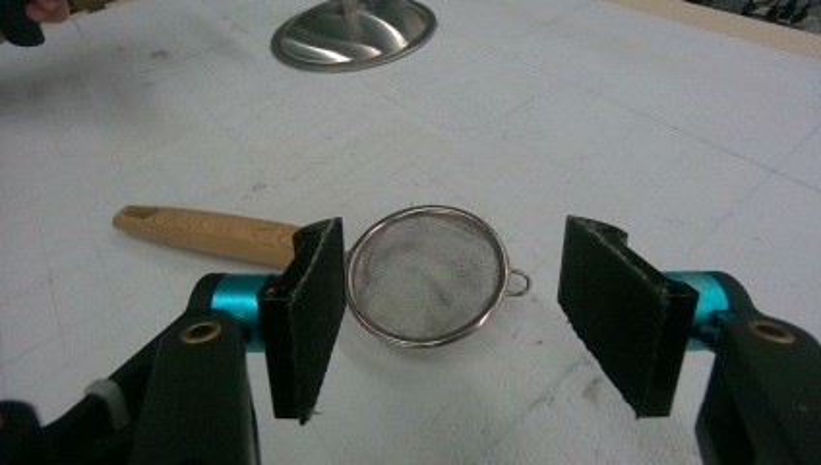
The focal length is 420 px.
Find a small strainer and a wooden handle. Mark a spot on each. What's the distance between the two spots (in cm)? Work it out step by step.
Small strainer: pixel (428, 264), depth: about 19.1 cm
Wooden handle: pixel (223, 235), depth: about 19.6 cm
Offset across the image: about 9.7 cm
Depth offset = 19.6 - 19.1 = 0.5 cm
Distance = sqrt(offset across the image^2 + depth offset^2) = sqrt(9.7^2 + 0.5^2) = 9.7 cm
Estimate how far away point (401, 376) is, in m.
0.16
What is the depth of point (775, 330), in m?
0.07
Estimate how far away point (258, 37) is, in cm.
38.9
